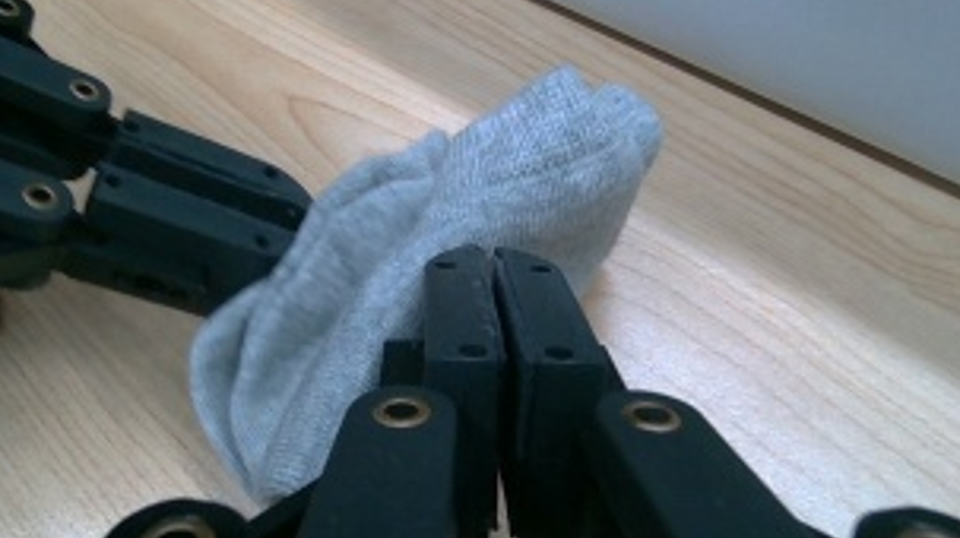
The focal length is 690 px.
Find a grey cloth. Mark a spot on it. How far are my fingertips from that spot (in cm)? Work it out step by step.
Where the fingertips would meet: at (484, 321), depth ≈ 11.2 cm
Grey cloth: at (527, 181), depth ≈ 9.2 cm
Ahead = object depth − fingertip depth = 9.2 − 11.2 = -2.0 cm
Right of the fingertips ≈ 0.4 cm
Down from the fingertips ≈ -2.0 cm
Distance = √(ahead² + right² + down²) = √((-2.0)² + 0.4² + (-2.0)²) = 2.9 cm
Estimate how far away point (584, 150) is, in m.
0.092
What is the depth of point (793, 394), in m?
0.131
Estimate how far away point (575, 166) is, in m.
0.092
